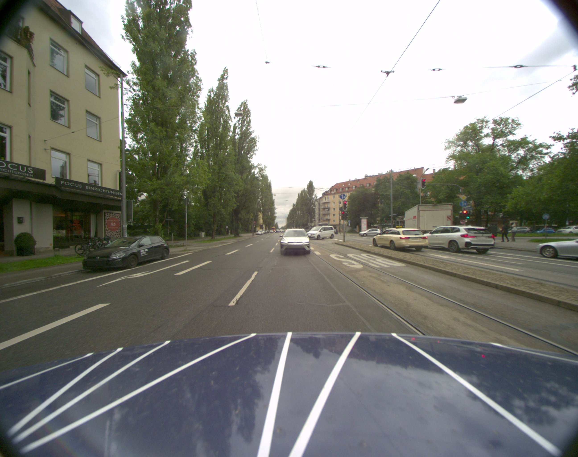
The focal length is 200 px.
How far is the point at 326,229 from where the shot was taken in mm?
29527

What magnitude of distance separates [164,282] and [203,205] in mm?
37012

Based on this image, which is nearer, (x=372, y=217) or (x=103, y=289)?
(x=103, y=289)

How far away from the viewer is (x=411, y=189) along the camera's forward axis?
54.7 metres

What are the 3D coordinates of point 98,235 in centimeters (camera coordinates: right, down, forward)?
(-1814, 50, 1921)

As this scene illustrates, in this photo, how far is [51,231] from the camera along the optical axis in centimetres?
1525

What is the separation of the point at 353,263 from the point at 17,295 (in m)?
11.4

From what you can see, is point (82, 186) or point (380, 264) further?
point (82, 186)

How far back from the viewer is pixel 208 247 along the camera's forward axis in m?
19.7

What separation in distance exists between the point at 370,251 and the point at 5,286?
51.0 feet

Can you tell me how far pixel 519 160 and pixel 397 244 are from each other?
5279 centimetres

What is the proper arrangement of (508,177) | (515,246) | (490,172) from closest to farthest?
(515,246)
(508,177)
(490,172)

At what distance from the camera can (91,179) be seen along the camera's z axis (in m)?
19.4

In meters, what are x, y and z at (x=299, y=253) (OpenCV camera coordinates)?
(0.58, 1.47, 12.96)

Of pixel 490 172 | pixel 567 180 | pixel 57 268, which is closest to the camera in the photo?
pixel 57 268

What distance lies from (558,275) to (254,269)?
10.4 metres

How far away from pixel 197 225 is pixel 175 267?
102ft

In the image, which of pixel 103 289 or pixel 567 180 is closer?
pixel 103 289

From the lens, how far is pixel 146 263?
10987mm

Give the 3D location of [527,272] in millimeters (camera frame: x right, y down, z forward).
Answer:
(8358, 1451, 7151)

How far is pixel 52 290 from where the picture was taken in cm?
638

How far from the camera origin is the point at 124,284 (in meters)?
6.79

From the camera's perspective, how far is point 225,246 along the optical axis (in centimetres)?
2151
